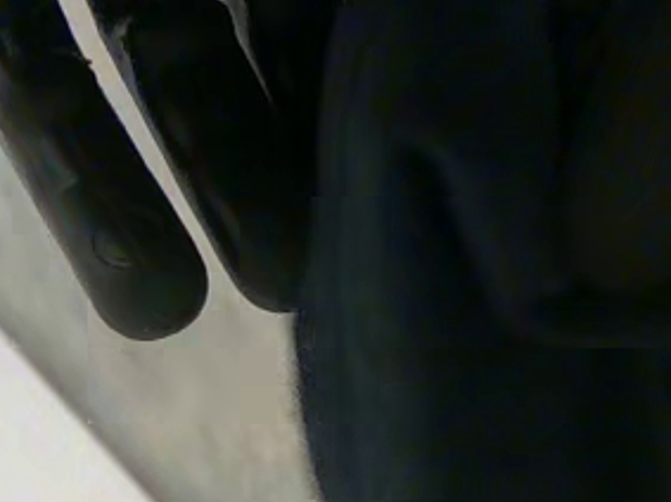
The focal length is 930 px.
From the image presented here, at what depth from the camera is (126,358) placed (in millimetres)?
585

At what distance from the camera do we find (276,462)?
582 mm

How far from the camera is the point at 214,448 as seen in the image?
1.921 feet

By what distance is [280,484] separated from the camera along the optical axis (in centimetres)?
58.3

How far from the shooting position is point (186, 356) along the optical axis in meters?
0.581

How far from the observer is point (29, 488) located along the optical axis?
53.2cm

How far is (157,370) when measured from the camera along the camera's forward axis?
584 mm

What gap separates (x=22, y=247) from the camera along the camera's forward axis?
0.585 meters
